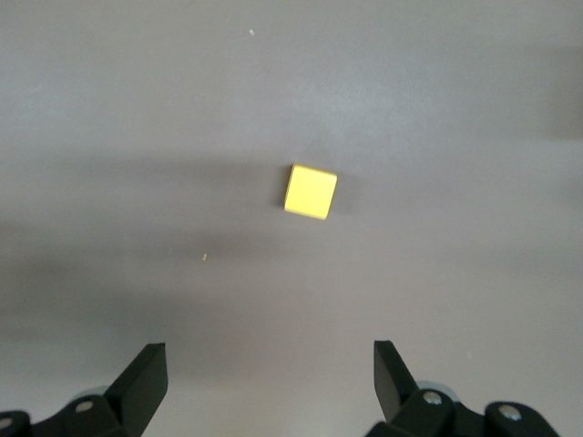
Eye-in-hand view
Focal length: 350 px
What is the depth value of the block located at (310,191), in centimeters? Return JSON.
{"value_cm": 39.2}

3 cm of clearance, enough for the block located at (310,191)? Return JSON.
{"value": false}

